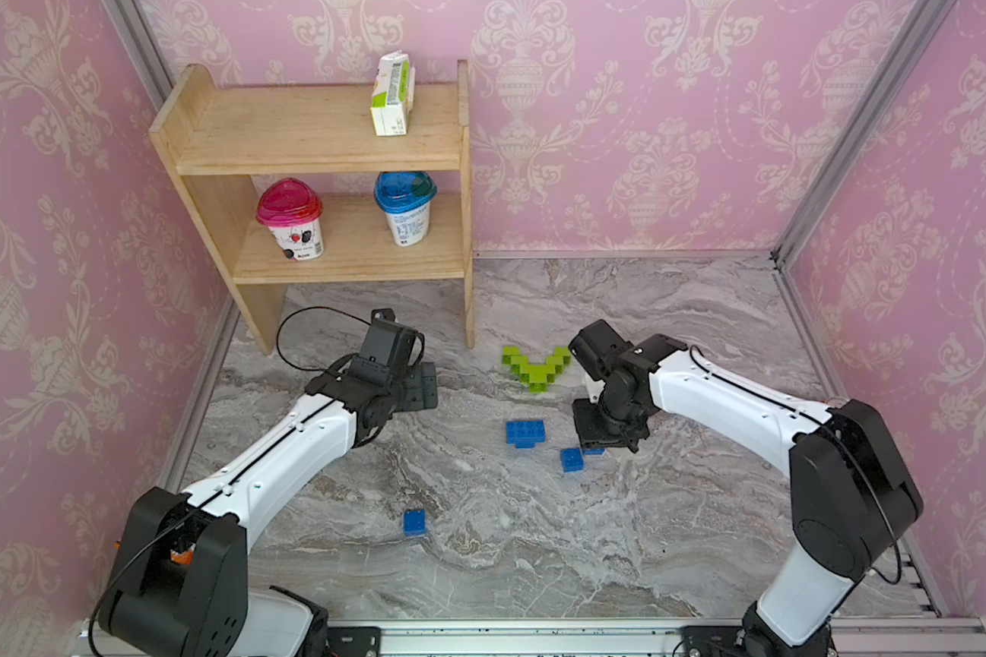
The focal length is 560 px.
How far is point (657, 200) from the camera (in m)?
1.149
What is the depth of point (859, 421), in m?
0.484
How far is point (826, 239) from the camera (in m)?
1.129
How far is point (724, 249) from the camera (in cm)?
126.5
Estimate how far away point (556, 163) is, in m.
1.078
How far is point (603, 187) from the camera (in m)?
1.127
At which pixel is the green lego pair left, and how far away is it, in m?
(537, 376), 1.002 m
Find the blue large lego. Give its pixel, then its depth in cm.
(520, 434), 92.8 cm
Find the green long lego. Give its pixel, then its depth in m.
(540, 377), 1.001 m
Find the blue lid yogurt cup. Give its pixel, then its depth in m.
(406, 197), 0.871 m
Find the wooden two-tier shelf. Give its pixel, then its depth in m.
(210, 163), 0.739 m
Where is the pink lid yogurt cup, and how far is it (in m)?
(292, 210), 0.845 m
